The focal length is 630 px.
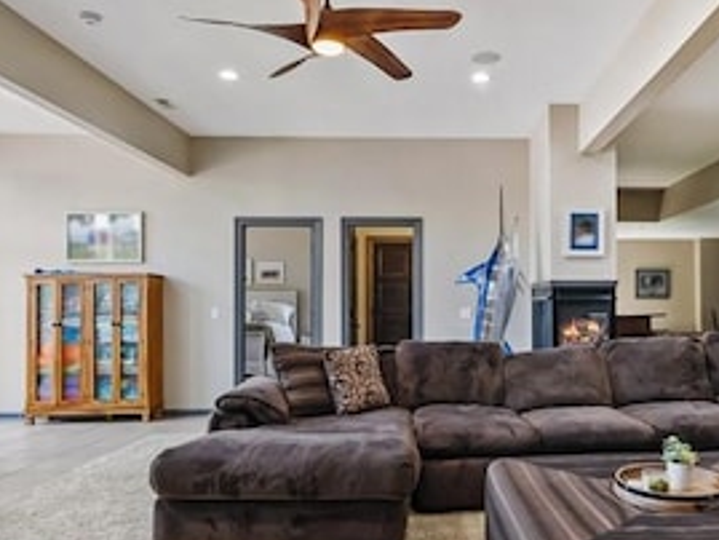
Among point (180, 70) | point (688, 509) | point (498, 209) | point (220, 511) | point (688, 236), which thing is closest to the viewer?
point (688, 509)

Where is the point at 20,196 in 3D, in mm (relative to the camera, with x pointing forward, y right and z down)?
(7040, -3252, -712)

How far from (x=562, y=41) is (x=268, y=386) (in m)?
2.86

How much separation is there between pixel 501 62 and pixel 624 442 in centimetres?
274

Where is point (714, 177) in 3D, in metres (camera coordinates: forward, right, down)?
(7.03, 4.35, -1.12)

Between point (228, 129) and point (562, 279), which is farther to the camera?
point (228, 129)

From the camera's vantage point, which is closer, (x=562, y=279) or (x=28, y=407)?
(x=562, y=279)

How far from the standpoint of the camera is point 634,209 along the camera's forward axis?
9.07 metres

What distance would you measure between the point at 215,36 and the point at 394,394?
8.50ft

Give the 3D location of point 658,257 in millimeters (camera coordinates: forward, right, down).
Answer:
(11909, 6146, -238)

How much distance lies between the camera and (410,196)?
6.62 meters

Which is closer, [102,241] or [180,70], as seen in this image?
[180,70]

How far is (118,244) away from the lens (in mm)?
6959

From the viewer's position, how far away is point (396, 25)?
317 cm

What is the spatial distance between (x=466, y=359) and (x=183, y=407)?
3747mm

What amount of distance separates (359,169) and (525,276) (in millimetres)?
2053

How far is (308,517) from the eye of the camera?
275cm

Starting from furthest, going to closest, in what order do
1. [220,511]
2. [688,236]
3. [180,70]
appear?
[688,236] > [180,70] > [220,511]

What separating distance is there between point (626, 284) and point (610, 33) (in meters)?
9.14

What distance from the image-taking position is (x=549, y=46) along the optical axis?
4.10m

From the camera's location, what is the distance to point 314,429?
3396mm

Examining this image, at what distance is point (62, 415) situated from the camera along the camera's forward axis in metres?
6.53

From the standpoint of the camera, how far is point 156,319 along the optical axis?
671cm
